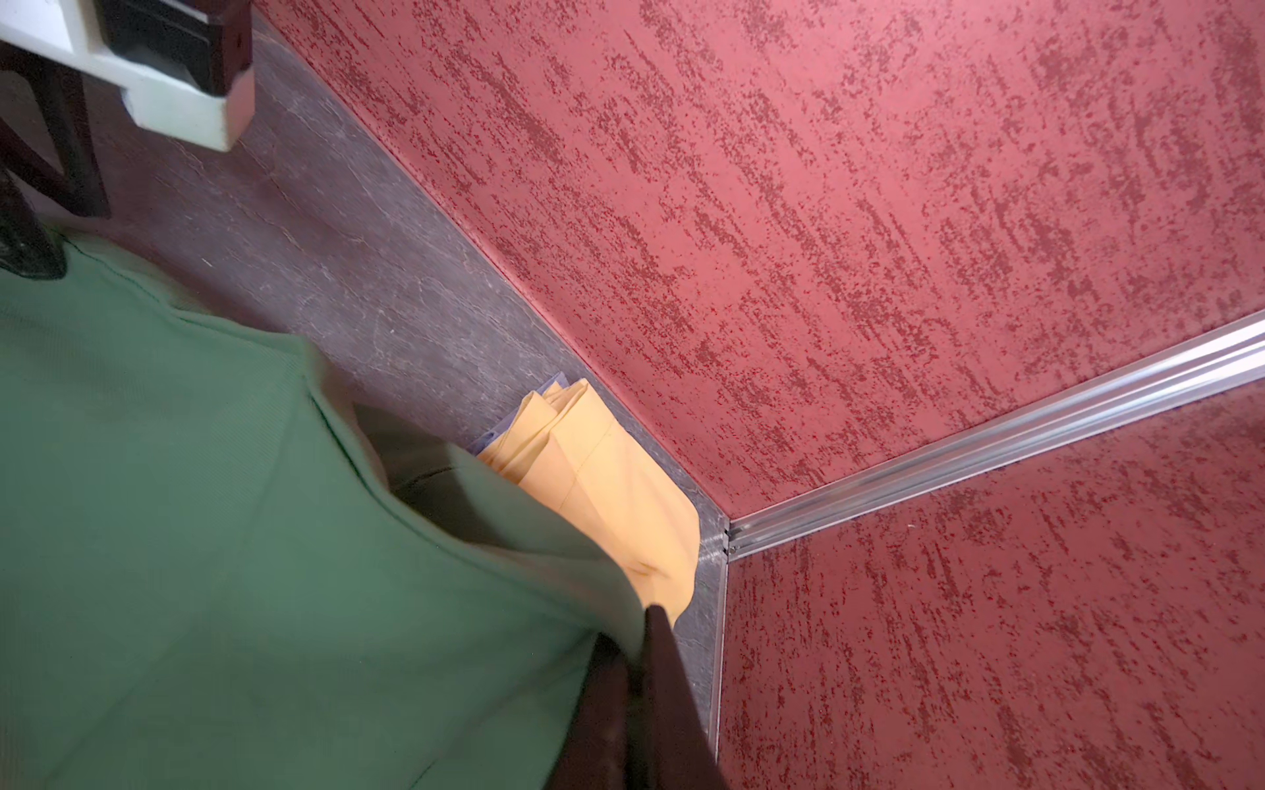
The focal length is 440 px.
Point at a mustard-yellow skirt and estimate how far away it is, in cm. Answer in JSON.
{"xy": [601, 480], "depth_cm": 36.1}
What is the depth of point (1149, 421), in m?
0.401
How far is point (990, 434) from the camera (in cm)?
47.0
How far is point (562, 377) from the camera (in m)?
0.475
